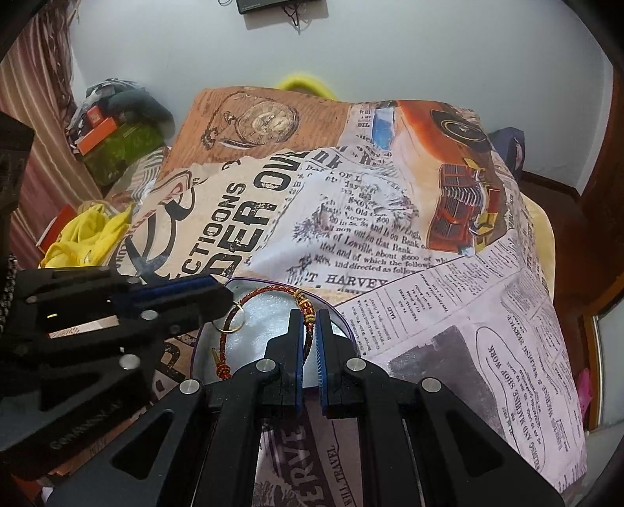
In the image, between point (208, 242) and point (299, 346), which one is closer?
point (299, 346)

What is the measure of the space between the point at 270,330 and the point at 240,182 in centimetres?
17.9

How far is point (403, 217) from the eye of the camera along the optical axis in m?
0.217

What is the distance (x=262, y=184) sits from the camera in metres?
0.254

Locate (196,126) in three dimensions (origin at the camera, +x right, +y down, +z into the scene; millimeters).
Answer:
(-268, -302, 467)

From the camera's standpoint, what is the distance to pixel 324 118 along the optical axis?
1.578 ft

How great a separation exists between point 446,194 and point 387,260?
122 millimetres

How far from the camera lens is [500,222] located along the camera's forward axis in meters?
0.222

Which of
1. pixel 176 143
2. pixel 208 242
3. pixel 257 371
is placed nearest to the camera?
pixel 257 371

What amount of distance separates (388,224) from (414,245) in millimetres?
32

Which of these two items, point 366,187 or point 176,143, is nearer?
point 366,187

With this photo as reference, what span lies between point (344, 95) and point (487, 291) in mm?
1242

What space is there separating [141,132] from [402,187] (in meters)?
1.665

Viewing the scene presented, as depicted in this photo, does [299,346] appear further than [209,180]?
No

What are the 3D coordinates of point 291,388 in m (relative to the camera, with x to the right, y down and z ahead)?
(-0.006, 0.044, 0.070)

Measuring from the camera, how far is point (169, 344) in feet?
0.543

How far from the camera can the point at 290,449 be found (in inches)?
4.28

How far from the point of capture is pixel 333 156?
0.312m

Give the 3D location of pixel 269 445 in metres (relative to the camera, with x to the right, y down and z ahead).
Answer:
(-0.025, 0.117, 0.112)

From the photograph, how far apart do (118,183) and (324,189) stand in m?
1.117

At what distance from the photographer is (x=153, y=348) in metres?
0.067

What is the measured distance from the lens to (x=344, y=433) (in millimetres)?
112

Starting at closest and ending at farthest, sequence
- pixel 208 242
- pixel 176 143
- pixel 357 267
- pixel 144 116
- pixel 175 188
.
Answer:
1. pixel 357 267
2. pixel 208 242
3. pixel 175 188
4. pixel 176 143
5. pixel 144 116
